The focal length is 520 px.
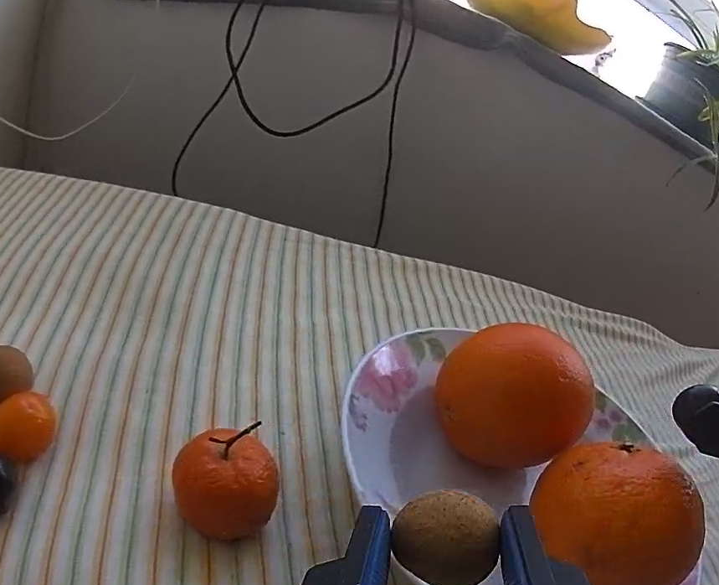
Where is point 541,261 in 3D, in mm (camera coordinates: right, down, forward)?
(222, -42, 610)

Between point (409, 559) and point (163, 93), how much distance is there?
48.5 centimetres

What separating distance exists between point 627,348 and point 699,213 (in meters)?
0.331

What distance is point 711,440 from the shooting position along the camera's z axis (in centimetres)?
13.4

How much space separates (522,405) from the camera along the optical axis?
19.0cm

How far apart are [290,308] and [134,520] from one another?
15.0 cm

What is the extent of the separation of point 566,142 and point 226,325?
0.438 metres

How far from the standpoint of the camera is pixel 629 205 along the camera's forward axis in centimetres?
56.8

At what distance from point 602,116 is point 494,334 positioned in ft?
1.390

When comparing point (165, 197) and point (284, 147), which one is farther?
point (284, 147)

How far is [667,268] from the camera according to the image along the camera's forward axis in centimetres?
62.1

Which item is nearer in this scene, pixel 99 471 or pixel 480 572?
pixel 480 572

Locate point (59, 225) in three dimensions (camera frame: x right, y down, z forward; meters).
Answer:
(-0.183, -0.048, 0.274)

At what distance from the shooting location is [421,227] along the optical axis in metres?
0.578

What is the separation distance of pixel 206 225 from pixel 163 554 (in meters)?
0.218

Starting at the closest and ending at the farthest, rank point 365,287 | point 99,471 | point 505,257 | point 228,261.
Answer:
point 99,471 < point 228,261 < point 365,287 < point 505,257

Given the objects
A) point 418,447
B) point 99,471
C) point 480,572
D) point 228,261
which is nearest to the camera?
point 480,572

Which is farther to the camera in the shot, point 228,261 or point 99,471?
point 228,261

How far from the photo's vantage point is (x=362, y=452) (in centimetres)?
17.2

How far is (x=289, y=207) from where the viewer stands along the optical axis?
54.6 cm

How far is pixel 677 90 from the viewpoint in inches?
20.84

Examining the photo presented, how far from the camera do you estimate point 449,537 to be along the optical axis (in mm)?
101

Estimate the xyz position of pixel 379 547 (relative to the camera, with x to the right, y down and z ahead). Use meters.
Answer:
(0.003, 0.052, 0.096)
